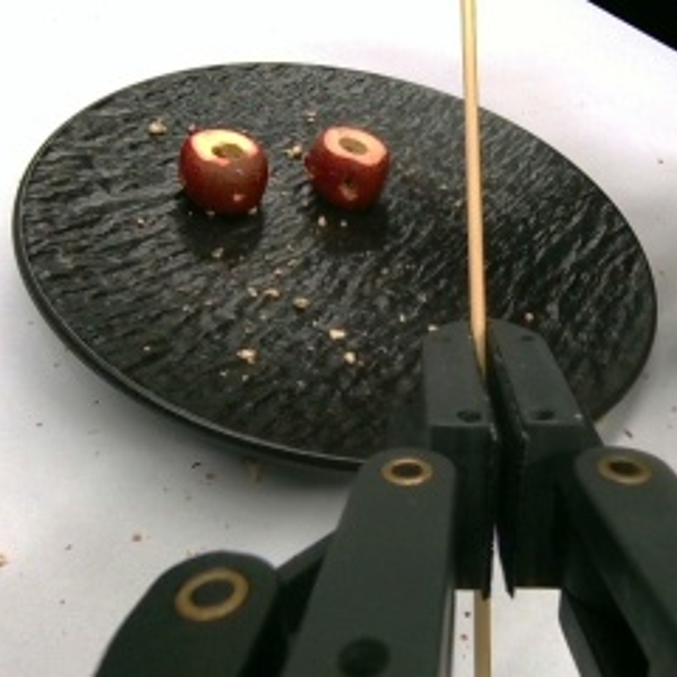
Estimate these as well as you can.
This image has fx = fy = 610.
width (the red-skinned fruit slice near 221,159) (millimetres) = 28
